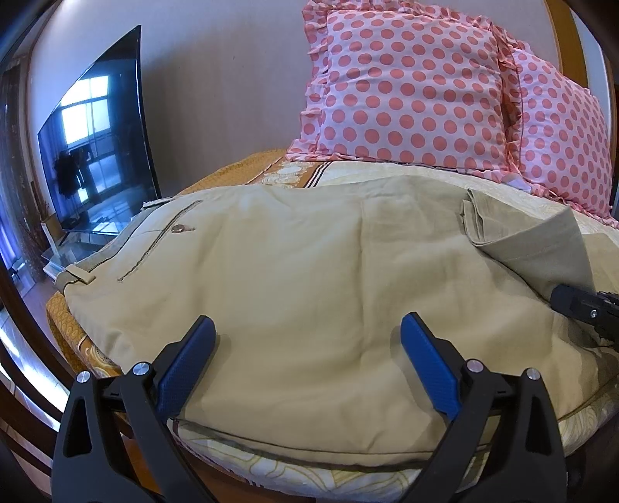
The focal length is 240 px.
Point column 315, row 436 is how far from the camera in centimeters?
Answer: That's 6.0 centimeters.
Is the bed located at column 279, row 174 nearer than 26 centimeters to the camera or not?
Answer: no
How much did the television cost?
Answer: Can't tell from the photo.
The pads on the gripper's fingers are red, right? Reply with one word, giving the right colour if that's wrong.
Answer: Blue
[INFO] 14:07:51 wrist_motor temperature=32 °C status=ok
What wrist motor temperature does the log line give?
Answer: 32 °C
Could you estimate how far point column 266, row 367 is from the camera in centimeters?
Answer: Roughly 8.8 centimeters from the viewpoint.
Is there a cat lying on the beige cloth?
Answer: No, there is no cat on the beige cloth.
